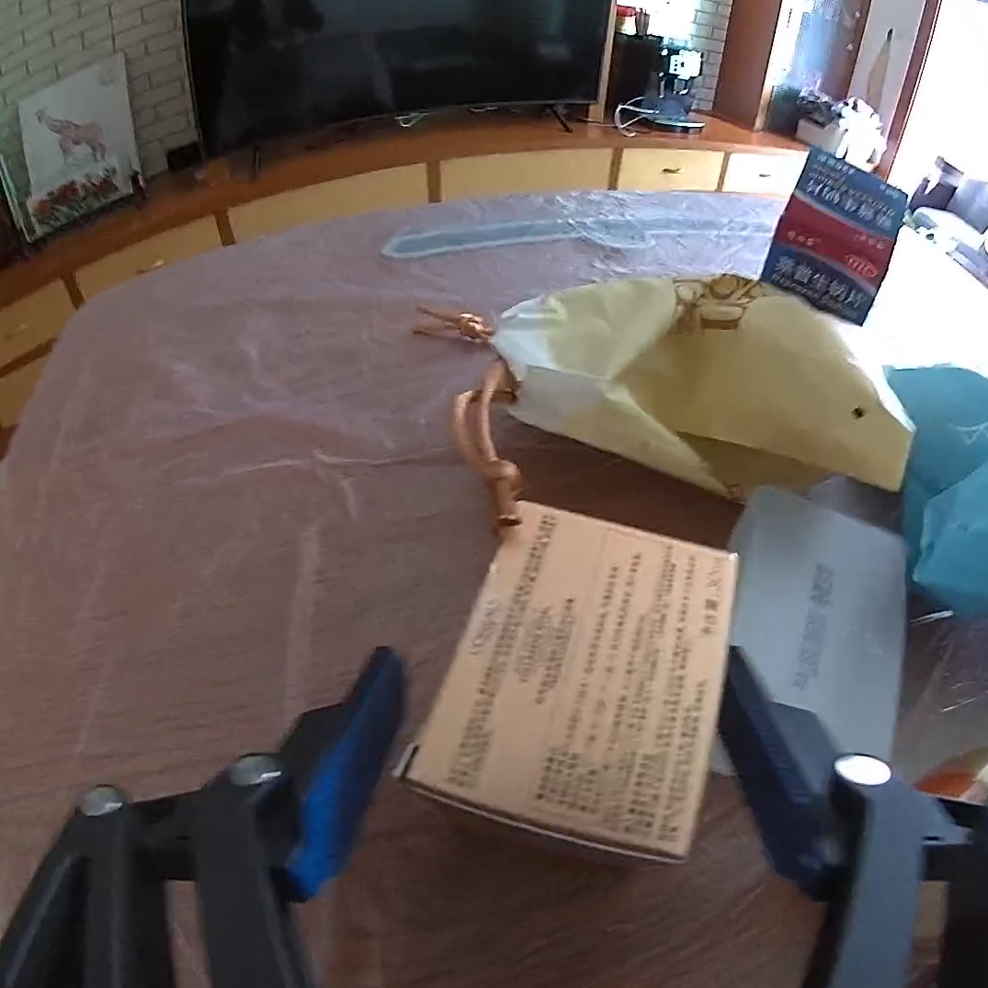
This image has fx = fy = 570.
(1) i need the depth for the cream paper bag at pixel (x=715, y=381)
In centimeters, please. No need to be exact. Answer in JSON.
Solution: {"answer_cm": 14}
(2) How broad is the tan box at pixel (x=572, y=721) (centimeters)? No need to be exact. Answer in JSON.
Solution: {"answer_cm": 5}
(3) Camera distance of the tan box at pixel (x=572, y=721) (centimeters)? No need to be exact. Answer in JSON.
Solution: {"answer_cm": 9}
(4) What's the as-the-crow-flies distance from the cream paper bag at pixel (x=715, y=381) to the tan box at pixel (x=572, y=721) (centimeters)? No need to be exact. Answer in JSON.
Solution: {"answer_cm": 10}
